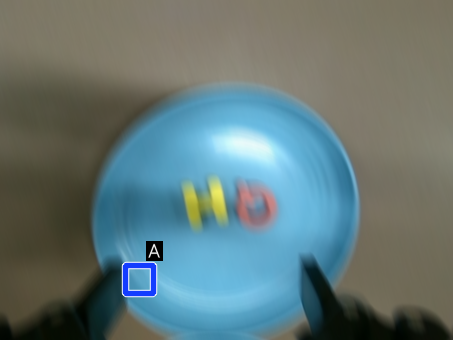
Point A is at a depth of 0.226 meters.
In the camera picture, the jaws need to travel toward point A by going down.
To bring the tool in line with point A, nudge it left.
